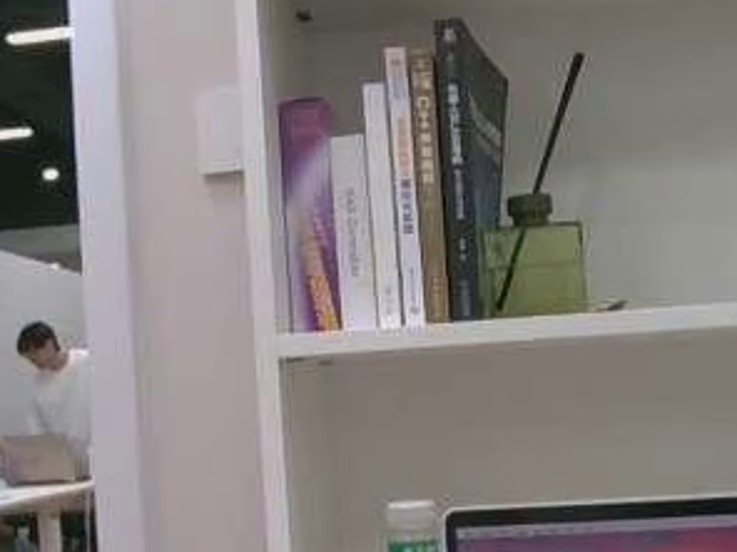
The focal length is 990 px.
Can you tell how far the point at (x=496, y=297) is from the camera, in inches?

It's 33.8 inches away.

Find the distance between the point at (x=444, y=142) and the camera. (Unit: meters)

The depth is 0.815 meters.

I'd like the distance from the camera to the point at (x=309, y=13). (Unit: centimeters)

Roughly 97.7 centimeters.

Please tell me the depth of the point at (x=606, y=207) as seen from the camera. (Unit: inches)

The camera is 38.4 inches from the point at (x=606, y=207).

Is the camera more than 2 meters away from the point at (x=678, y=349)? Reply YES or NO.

NO

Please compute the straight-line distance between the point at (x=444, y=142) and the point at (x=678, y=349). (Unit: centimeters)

Approximately 33.0 centimeters.

